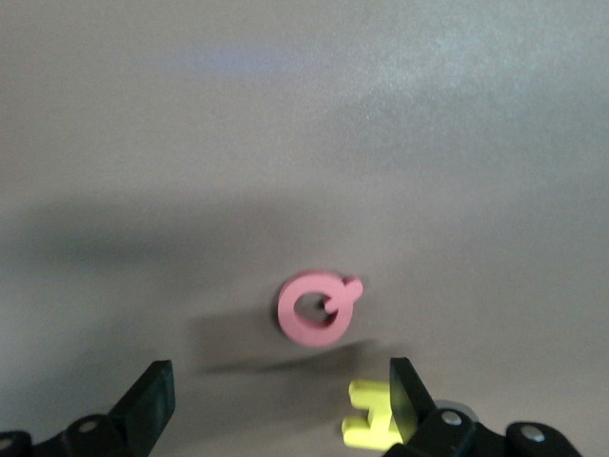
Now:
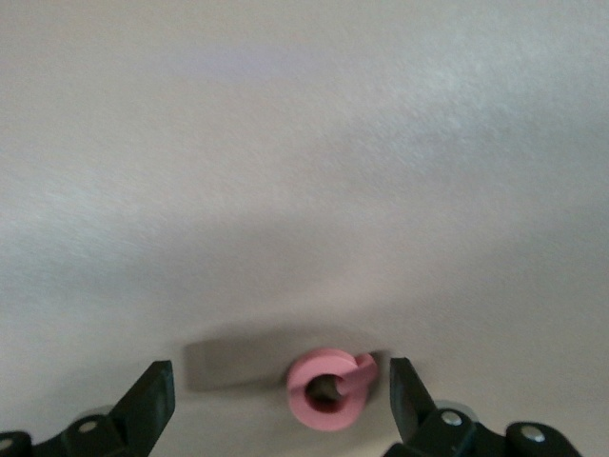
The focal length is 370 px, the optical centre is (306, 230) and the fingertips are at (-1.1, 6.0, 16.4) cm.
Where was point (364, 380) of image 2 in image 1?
[351, 298]
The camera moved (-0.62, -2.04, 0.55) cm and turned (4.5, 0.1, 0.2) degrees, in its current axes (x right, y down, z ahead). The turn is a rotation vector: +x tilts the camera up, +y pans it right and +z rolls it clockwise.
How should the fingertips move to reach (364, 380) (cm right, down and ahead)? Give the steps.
Same point in image 1: (351, 298)
Lens distortion: small
With the camera's turn undone = (351, 298) rotated by (-4.5, -0.1, -0.2) degrees = (351, 328)
Shift in y = 328 - 380 = -52 px
Pixels from centre = 328 - 230 = 98 px
Depth = (focal length × move down - pixels from centre × move ahead) / shift = (370 × (-2.04) - 98 × 0.55) / (-52) = (-754.8 - 53.9) / (-52) = -808.7 / (-52) = 15.6 cm
Right of the camera = (x - centre x) × depth / focal length = (364 - 306) × 15.6 / 370 = 2.4 cm
Down from the camera = (y - centre y) × depth / focal length = (380 - 230) × 15.6 / 370 = 6.3 cm
From the fingertips = (right, down, depth) - fingertips = (2.4, 6.3, 15.6) - (-1.1, 6.0, 16.4) = (3.5, 0.3, -0.8) cm
Would closing now pinch that exact spot? maybe
